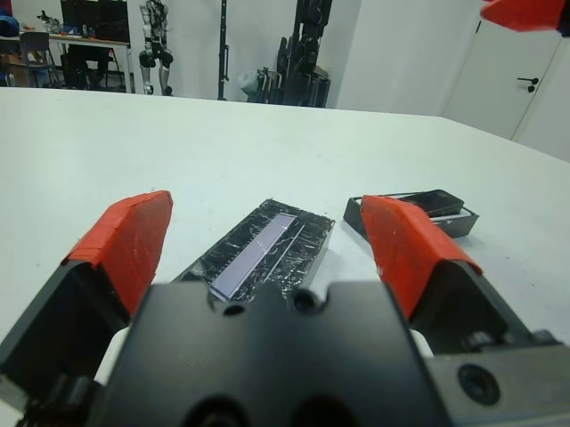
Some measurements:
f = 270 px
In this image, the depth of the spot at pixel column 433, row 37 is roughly 231.7 cm.
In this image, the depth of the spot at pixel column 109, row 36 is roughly 227.1 cm.
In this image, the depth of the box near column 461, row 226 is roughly 23.3 cm.
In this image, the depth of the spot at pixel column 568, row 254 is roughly 25.0 cm.
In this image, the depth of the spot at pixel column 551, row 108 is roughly 176.8 cm.
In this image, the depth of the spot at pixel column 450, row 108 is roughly 258.9 cm.
